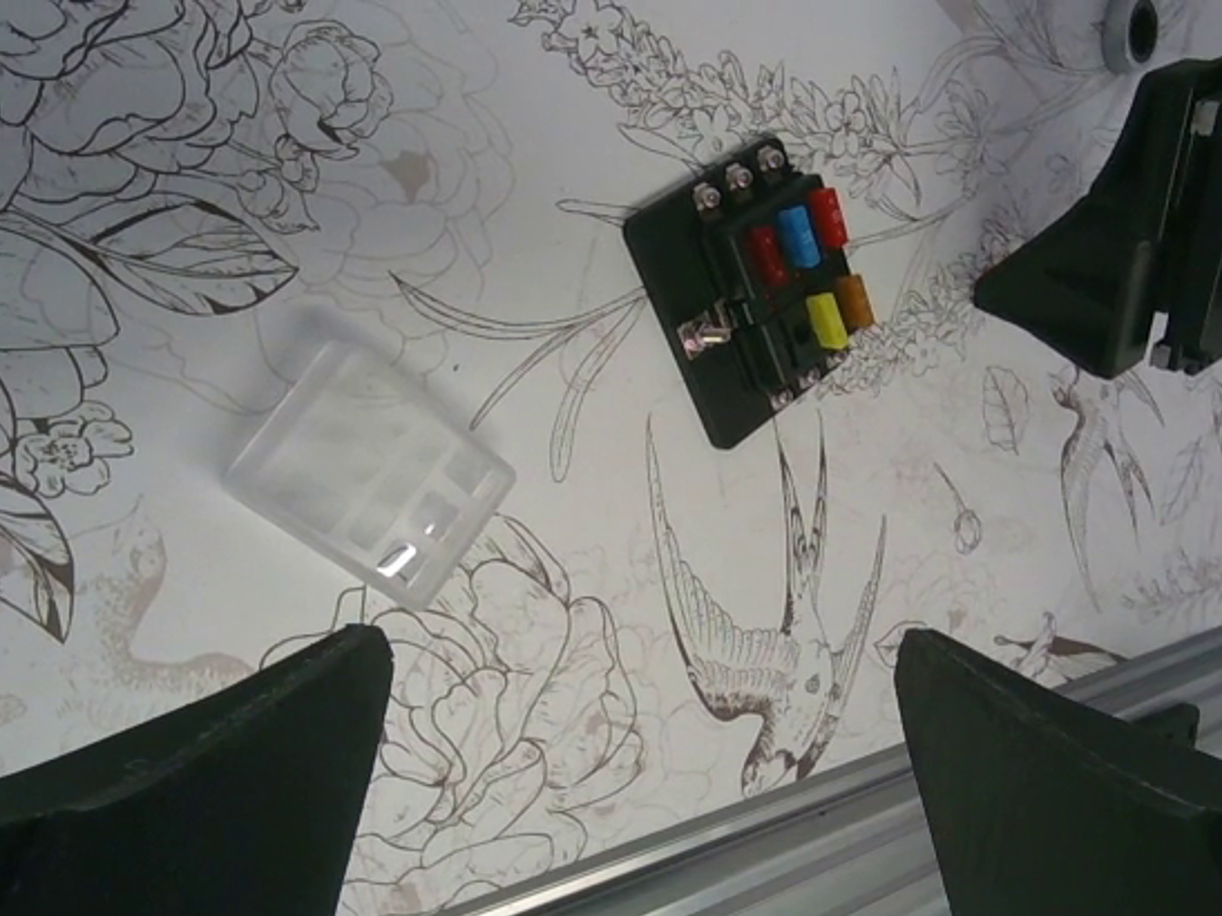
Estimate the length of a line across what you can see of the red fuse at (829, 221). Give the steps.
Actual size ≈ 1.9 cm
Edge pixels: (819, 191), (838, 249)
Size in pixels = √((838 - 819)² + (249 - 191)²) = 61 px
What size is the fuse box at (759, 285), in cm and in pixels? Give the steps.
Actual size ≈ 8.5 cm
Edge pixels: (709, 169), (806, 392)
Size in pixels = √((806 - 709)² + (392 - 169)²) = 243 px
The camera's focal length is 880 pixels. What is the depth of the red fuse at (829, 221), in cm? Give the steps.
Depth = focal length × actual size / size in pixels = 880 × 1.9 / 61 = 27.4 cm
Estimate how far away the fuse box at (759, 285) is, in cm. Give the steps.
Depth = focal length × actual size / size in pixels = 880 × 8.5 / 243 = 30.8 cm
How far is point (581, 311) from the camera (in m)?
0.271
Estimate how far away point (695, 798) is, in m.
0.340
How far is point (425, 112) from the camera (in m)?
0.233
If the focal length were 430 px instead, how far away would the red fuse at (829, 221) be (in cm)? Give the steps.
Depth = focal length × actual size / size in pixels = 430 × 1.9 / 61 = 13.4 cm
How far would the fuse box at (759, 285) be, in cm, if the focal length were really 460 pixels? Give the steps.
Depth = focal length × actual size / size in pixels = 460 × 8.5 / 243 = 16.1 cm
